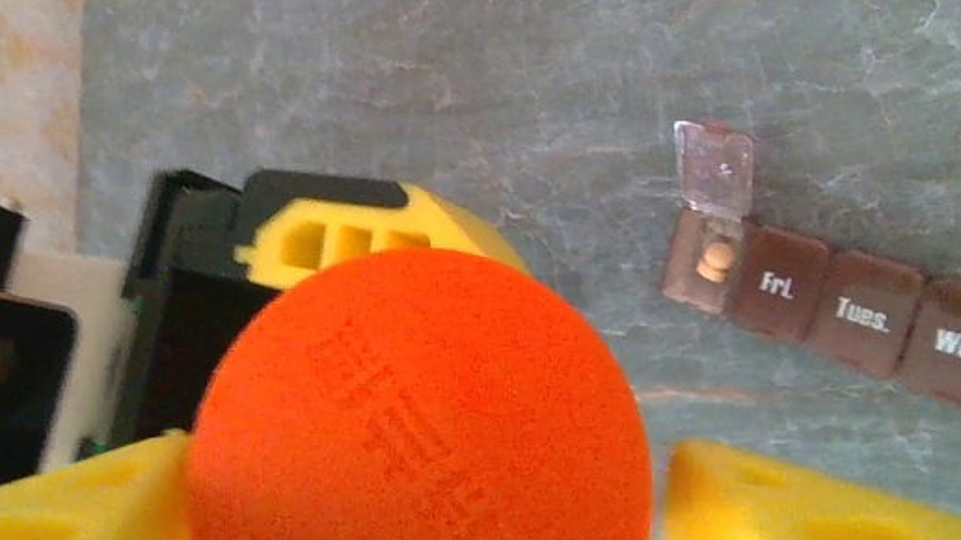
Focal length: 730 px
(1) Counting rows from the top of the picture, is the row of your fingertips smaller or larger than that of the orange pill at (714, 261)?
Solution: Larger.
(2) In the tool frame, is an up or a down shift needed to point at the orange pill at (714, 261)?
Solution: Down.
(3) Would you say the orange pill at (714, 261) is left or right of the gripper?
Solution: Right.
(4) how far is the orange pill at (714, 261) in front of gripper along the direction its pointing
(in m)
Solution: 0.176 metres.
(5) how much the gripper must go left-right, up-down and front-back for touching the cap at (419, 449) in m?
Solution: Left: 0.002 metres, then up: 0.016 metres, then back: 0.012 metres.
